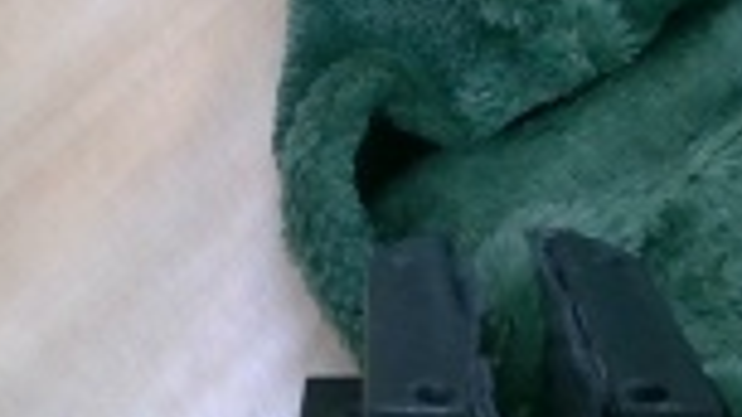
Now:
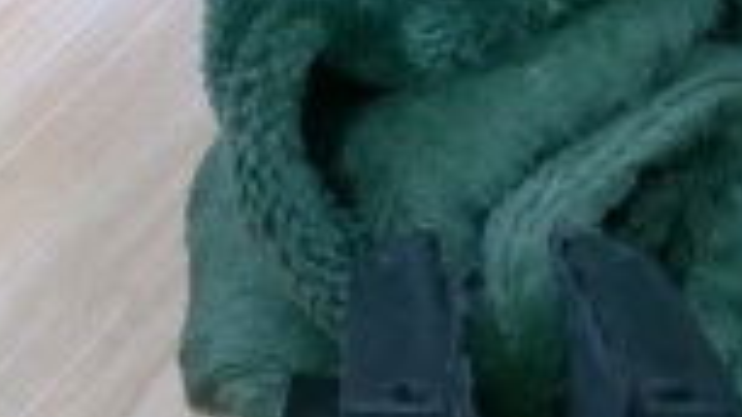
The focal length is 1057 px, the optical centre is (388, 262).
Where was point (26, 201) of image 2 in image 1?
[60, 216]
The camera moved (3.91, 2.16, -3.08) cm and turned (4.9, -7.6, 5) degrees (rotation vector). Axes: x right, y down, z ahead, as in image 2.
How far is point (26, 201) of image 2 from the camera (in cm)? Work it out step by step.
Same point in image 1: (60, 216)
Lens distortion: small
With the camera's turn undone = (60, 216) rotated by (-4.9, 7.6, -5) degrees = (209, 328)
Shift in x = 209 - 26 = 183 px
Pixels from centre = 209 - 388 = -179 px
Depth = (focal length * move right - pixels from centre * move ahead) / shift = (1057 * 3.91 - (-179) * (-3.08)) / 183 = (4132.87 - 551.32) / 183 = 3581.55 / 183 = 19.6 cm
